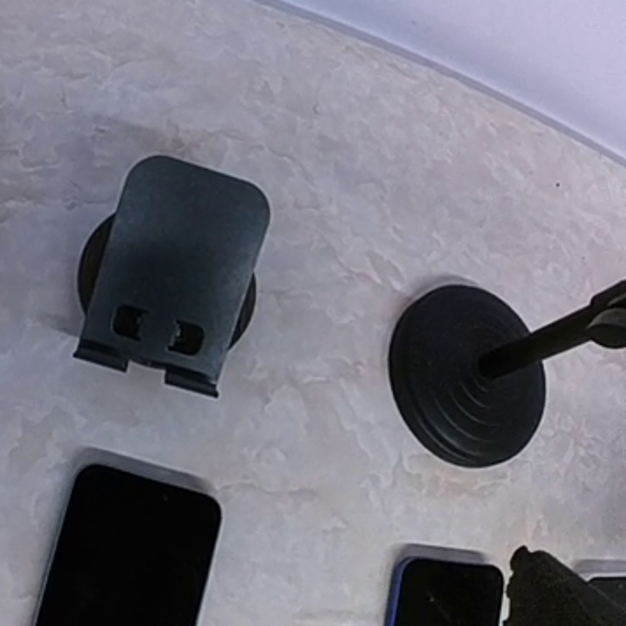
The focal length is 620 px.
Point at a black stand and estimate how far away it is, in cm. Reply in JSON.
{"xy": [172, 272], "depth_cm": 28.2}
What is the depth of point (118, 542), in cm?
25.9
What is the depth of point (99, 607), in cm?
24.6
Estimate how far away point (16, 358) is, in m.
0.28
